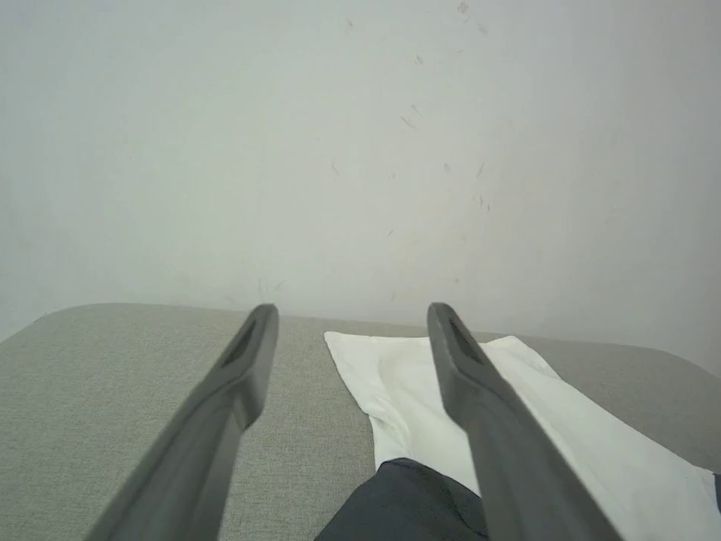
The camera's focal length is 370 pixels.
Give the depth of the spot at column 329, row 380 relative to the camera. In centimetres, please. 41.6 centimeters
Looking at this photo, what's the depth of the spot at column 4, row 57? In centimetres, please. 54.1 centimeters
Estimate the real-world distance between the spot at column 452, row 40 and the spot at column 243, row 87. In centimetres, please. 34.6 centimeters
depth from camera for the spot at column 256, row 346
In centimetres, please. 8.8 centimeters
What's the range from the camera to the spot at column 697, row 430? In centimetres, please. 42.1 centimeters
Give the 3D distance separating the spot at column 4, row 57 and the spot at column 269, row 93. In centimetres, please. 41.1 centimeters
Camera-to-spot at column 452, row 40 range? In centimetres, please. 58.5 centimeters
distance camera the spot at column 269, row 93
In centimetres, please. 59.4 centimeters
